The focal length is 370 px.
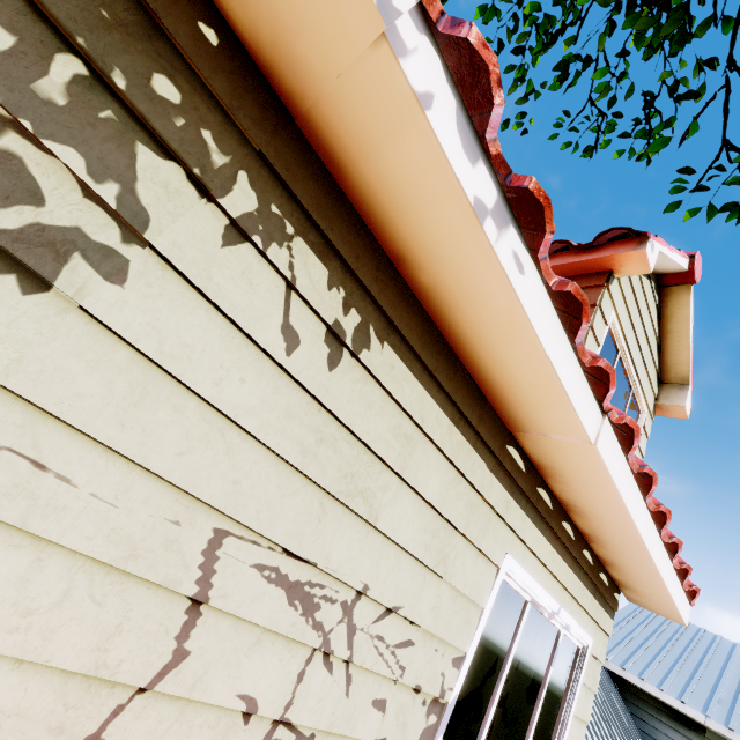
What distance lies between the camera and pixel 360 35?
3.29 feet

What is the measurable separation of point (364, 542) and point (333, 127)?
163 centimetres

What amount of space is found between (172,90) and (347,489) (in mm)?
1474

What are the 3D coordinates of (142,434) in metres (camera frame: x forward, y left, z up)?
(1.06, 0.65, -0.18)

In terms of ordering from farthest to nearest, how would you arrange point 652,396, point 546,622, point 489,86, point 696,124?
point 652,396 → point 546,622 → point 696,124 → point 489,86

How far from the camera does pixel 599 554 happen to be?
3299mm

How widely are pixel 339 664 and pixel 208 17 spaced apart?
7.85ft

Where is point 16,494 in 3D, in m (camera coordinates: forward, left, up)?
(0.90, 0.86, -0.30)

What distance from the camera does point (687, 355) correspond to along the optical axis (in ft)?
14.0

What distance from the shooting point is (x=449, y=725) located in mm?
2137

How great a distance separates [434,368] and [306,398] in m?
0.72

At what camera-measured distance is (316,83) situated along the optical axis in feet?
3.88

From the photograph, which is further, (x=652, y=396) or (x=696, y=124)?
(x=652, y=396)

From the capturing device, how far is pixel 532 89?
4.00m

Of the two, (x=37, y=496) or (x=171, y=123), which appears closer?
(x=37, y=496)

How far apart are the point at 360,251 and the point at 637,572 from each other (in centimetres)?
360

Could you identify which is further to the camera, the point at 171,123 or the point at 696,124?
the point at 696,124

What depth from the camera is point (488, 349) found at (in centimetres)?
180

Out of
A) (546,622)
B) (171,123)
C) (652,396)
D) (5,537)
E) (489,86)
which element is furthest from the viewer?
(652,396)

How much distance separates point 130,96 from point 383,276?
3.29 ft

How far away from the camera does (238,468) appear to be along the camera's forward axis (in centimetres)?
125

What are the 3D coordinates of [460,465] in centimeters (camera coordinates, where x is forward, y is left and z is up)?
(202, -50, -52)

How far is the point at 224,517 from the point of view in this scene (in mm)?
1233
